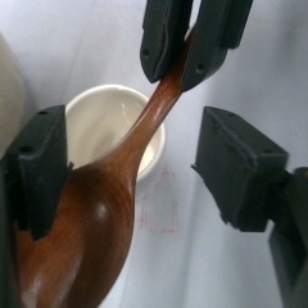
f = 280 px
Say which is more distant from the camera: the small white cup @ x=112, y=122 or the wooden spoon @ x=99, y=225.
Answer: The small white cup.
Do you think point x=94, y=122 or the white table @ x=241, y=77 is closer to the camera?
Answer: Point x=94, y=122.
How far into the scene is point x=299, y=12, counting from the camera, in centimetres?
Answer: 25.1 centimetres.
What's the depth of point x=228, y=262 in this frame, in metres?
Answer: 0.197 metres.
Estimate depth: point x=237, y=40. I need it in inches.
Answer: 4.3 inches.
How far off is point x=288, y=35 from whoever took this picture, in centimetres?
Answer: 24.5 centimetres.
